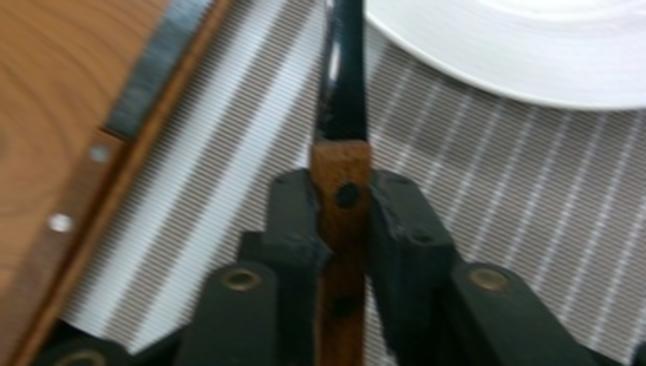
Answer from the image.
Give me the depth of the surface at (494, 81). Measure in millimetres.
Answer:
I'd say 147 mm.
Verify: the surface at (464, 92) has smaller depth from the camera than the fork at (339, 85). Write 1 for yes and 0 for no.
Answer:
0
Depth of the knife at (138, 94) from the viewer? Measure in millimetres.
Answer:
168 mm or so.
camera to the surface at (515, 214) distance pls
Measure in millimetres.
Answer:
176 mm.
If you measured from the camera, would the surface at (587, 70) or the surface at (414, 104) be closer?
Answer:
The surface at (587, 70) is closest.
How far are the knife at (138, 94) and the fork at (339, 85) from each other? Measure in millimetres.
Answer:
It comes to 109 mm.
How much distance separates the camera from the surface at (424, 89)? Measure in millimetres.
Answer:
Roughly 181 mm from the viewpoint.
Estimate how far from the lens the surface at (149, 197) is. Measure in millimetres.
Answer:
Approximately 170 mm.
